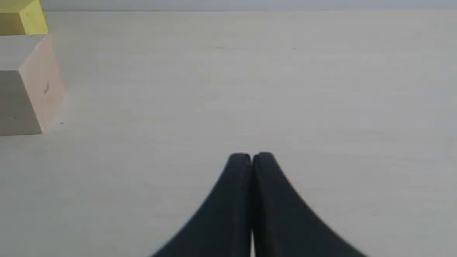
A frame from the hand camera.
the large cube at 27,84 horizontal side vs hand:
left
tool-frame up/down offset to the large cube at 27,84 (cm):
6.7 down
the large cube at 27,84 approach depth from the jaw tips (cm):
25.5
